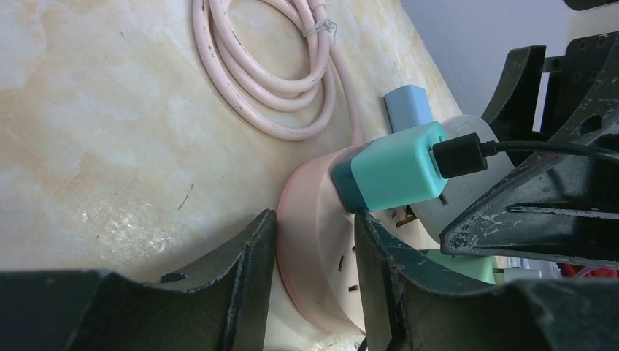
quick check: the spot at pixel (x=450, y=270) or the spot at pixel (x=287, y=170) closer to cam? the spot at pixel (x=450, y=270)
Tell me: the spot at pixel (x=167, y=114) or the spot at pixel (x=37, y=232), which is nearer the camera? the spot at pixel (x=37, y=232)
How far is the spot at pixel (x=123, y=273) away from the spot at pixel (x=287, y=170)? 3.6 inches
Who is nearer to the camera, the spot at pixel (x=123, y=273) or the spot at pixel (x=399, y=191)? the spot at pixel (x=123, y=273)
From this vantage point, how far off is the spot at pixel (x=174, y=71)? 5.4 inches
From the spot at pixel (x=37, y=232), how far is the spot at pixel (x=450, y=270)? 4.6 inches
